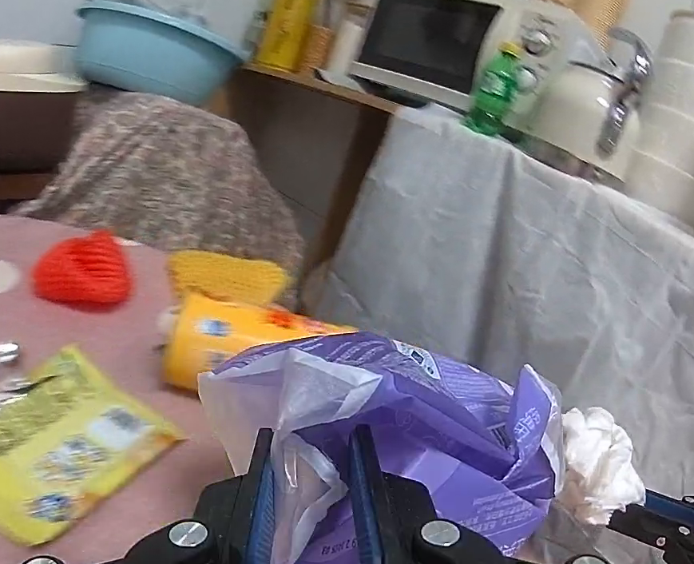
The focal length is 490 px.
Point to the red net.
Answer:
(84, 270)

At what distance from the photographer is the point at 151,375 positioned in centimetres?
31.0

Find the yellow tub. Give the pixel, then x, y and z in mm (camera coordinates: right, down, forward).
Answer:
(225, 340), at (-72, 34, 282)

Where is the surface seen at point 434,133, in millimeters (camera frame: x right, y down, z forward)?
(140, -236, 748)

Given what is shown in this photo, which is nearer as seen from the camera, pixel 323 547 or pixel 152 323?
pixel 323 547

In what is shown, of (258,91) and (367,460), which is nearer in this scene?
(367,460)

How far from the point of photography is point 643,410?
0.501 metres

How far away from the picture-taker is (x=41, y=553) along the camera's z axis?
6.49 inches

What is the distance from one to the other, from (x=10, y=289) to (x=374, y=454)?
0.368 meters

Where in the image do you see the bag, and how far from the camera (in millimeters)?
[418, 420], 113 millimeters

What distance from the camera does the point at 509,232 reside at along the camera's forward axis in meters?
0.663

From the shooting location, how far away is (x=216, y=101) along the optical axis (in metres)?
1.225

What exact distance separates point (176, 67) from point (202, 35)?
7.1 centimetres

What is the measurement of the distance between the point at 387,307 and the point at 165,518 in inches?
22.84

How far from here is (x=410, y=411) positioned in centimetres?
11.1

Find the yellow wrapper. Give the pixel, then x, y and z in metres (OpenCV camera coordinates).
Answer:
(53,444), at (-0.160, 0.087, 0.222)

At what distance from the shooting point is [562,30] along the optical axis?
0.676 m

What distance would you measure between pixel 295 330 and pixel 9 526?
19.8 cm

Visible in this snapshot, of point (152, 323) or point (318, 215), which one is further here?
point (318, 215)

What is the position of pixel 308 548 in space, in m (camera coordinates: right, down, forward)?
(-0.009, 0.063, 0.104)

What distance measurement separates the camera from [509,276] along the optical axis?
65.0 centimetres
